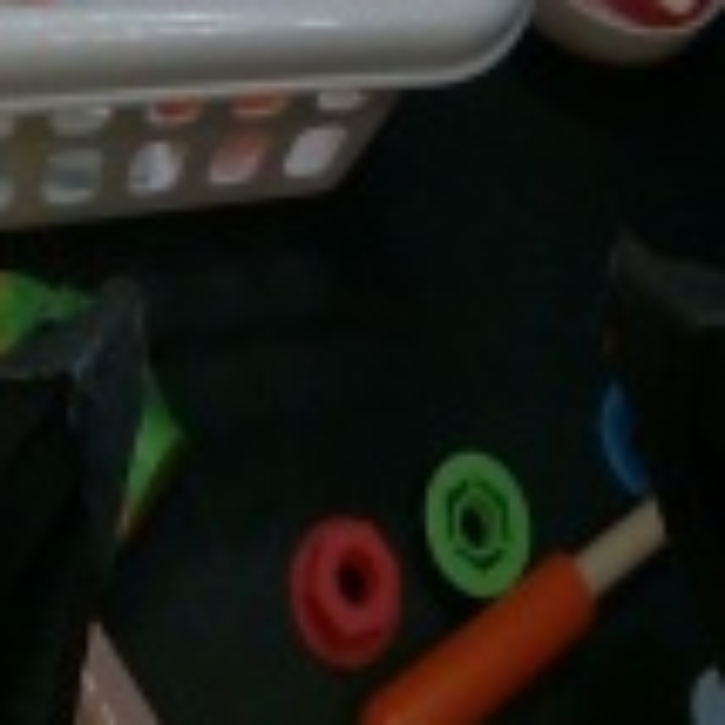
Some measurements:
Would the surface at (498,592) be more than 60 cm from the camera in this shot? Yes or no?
no
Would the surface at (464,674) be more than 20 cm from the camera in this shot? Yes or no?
yes
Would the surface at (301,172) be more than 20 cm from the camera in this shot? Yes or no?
yes
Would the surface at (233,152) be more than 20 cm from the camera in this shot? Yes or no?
yes
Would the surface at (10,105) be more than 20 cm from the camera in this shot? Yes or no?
yes
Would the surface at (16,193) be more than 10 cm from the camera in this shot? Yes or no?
yes
